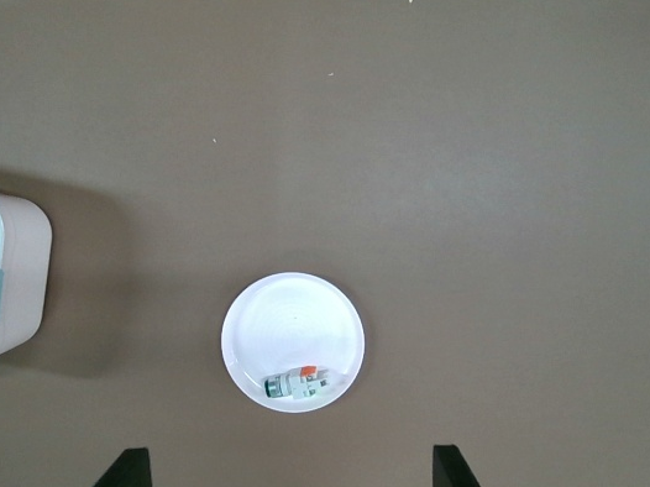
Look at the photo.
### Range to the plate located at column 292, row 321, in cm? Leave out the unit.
62.2

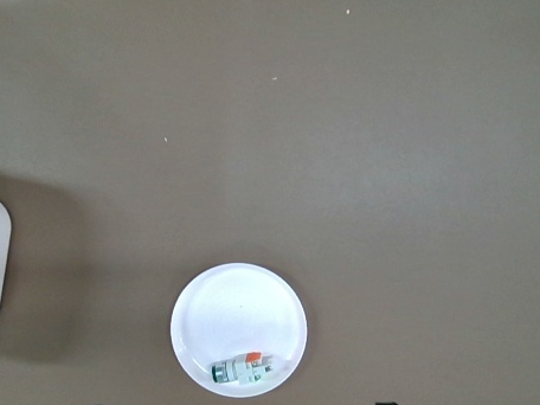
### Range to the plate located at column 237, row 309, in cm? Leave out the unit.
62.7

